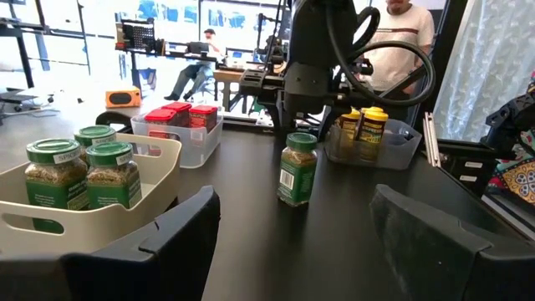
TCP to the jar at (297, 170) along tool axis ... 28 centimetres
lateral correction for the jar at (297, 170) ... Right
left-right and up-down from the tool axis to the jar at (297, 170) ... 3 centimetres right, 11 centimetres down
